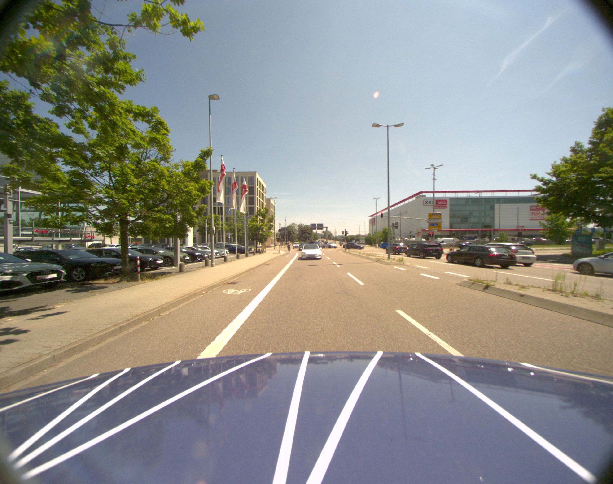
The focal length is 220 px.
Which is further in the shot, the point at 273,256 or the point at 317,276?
the point at 273,256

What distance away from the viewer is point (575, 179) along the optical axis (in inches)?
914

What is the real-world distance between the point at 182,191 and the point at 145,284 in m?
4.00

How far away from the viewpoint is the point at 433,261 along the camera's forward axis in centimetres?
1764

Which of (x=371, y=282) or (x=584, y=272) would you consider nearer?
(x=371, y=282)

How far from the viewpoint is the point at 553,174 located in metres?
24.2

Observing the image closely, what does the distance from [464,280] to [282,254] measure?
882 inches

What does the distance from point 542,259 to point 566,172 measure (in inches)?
357

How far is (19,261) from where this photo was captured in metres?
7.76

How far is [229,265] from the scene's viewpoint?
15.0 meters

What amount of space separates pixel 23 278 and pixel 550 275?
21.6 meters

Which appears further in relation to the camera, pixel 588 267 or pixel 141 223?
pixel 588 267

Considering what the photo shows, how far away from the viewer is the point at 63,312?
5.01m

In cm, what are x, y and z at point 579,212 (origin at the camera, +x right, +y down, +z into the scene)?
(2884, -335, 2285)

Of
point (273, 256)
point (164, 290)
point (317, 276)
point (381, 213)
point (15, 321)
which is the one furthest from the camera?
point (381, 213)

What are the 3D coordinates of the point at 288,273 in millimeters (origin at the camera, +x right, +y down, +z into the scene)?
(-1034, 1612, 11851)

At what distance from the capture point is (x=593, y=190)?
803 inches

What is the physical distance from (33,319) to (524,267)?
23.8 metres

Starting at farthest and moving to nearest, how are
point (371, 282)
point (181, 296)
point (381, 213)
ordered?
point (381, 213), point (371, 282), point (181, 296)

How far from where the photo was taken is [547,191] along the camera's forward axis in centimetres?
2364

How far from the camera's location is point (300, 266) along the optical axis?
49.3ft

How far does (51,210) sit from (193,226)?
175 inches

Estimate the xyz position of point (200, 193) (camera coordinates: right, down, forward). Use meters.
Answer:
(-4.99, -2.38, 10.05)
